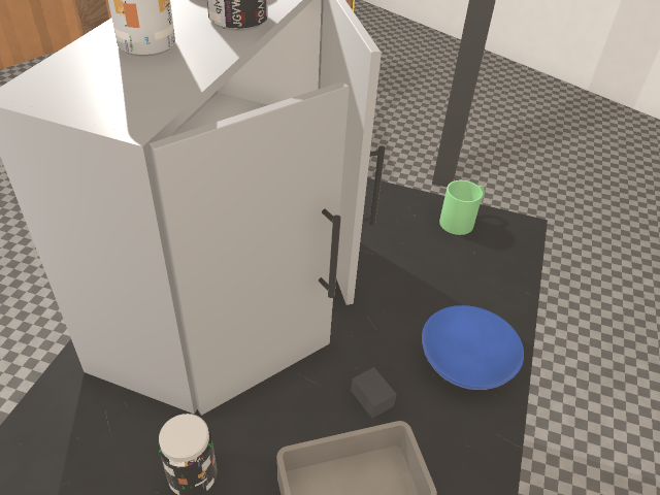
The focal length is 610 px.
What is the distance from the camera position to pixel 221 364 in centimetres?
93.3

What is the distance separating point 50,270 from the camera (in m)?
0.861

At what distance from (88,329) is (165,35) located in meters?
0.452

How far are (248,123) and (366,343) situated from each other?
1.793 feet

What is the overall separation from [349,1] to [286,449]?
200.5 cm

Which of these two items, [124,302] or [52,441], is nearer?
[124,302]

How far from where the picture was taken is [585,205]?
2.738 m

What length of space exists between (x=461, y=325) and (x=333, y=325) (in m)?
0.234

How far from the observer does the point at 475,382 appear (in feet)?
3.449

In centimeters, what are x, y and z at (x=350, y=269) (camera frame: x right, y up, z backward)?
(3.6, -4.0, -110.2)

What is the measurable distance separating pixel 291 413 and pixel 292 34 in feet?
2.116

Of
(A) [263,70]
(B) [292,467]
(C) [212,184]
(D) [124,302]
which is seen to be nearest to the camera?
(C) [212,184]

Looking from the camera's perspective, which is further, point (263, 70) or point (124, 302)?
point (263, 70)

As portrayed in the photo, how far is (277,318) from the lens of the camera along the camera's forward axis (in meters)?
0.952

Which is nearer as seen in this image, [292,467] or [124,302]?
[124,302]

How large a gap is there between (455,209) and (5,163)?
2.818ft

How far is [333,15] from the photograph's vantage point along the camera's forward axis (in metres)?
0.971

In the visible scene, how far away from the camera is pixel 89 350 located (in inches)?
38.39

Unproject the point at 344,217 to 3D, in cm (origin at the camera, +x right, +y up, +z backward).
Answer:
(2.6, 5.4, -108.2)

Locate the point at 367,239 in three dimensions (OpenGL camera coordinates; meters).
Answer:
(0.080, 0.017, -1.309)

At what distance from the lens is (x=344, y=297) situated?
46.05 inches

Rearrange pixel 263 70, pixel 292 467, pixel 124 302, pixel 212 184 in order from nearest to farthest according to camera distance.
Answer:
pixel 212 184 → pixel 124 302 → pixel 292 467 → pixel 263 70

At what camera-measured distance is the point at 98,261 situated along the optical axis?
80.2cm
